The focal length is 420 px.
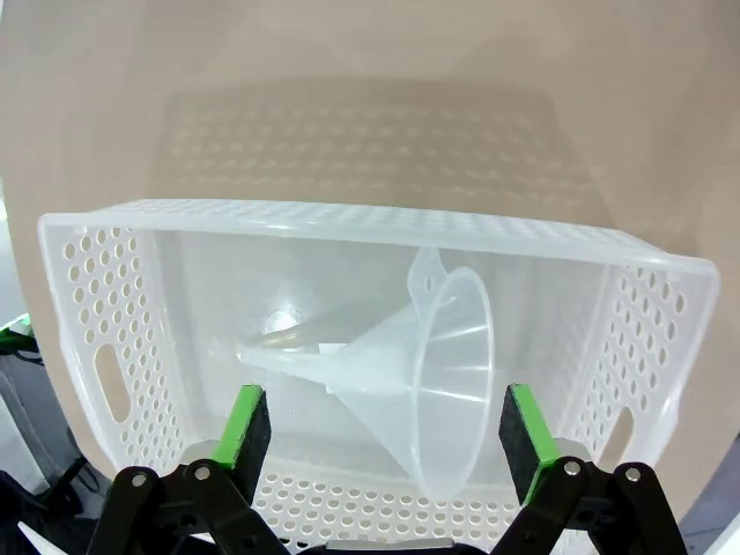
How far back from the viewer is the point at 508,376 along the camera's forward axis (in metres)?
0.229

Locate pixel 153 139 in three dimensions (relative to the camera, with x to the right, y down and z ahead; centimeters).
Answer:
(-12.6, -8.4, 20.9)

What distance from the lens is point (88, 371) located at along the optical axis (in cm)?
18.7

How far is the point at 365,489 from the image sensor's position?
0.276 meters

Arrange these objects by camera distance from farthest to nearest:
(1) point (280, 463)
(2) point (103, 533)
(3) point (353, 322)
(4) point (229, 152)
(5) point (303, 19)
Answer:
(1) point (280, 463) → (3) point (353, 322) → (4) point (229, 152) → (5) point (303, 19) → (2) point (103, 533)

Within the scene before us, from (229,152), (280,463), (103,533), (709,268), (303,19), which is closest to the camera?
(103,533)

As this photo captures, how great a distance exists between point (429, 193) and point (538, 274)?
70 millimetres

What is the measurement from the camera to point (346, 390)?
0.242 meters

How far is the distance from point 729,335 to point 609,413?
4.38 inches

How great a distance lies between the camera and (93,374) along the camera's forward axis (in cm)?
19.0

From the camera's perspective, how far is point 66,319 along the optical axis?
0.170 meters

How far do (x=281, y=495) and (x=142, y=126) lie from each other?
0.255 meters

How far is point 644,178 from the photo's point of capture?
0.577 feet

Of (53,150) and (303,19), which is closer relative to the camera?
(303,19)

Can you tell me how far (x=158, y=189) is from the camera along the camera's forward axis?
220 mm

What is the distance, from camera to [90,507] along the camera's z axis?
1944 millimetres

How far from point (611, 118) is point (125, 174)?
0.271 metres

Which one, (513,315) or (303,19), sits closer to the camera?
(303,19)

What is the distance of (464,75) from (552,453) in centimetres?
16.1

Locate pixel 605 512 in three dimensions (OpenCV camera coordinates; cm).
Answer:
(6.2, 6.0, 8.7)

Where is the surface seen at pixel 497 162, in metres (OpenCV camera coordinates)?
(0.060, -0.058, 0.187)

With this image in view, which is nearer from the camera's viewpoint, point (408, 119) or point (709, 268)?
point (709, 268)

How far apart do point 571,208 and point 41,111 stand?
1.130 feet
